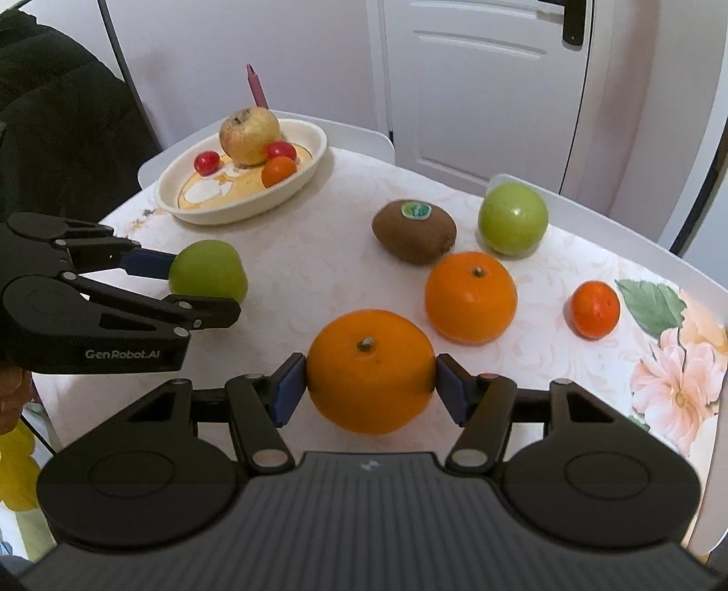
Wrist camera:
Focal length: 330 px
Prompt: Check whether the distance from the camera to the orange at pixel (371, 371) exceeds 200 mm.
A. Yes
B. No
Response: B

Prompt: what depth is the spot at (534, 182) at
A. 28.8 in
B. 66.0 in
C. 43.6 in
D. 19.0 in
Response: C

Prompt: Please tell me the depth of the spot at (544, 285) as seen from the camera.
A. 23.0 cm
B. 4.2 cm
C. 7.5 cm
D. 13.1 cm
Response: A

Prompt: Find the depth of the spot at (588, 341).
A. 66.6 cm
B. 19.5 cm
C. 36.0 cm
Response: B

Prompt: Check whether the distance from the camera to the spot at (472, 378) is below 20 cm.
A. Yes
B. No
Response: A

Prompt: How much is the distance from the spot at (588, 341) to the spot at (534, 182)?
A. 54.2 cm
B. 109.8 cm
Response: B

